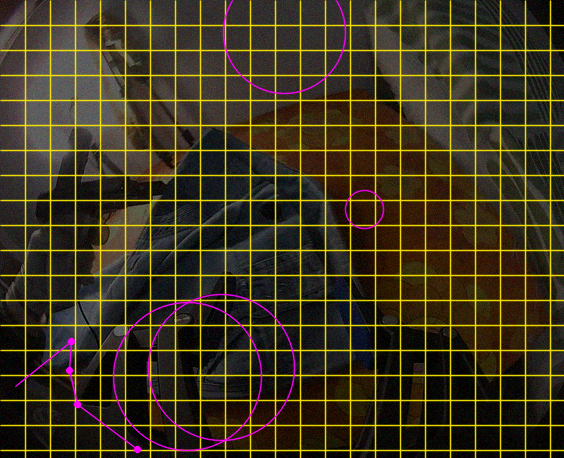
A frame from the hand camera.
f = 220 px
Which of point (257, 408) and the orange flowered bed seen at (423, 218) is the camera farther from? The orange flowered bed seen at (423, 218), I'd say.
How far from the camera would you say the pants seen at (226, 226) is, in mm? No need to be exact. Its depth is about 248 mm.
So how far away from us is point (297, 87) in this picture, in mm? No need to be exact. 480 mm from the camera.
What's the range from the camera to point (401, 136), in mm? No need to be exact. Point (401, 136) sits about 308 mm away.
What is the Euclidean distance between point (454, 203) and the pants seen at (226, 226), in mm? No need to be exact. ~283 mm
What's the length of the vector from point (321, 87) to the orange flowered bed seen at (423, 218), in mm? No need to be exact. The distance is about 445 mm.
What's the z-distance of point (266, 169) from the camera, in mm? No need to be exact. I'd say 280 mm.
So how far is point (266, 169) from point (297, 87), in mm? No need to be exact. approx 347 mm
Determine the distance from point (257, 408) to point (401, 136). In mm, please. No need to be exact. 422 mm
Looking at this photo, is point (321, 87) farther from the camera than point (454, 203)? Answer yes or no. Yes.
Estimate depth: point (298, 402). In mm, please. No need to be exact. Looks like 143 mm.
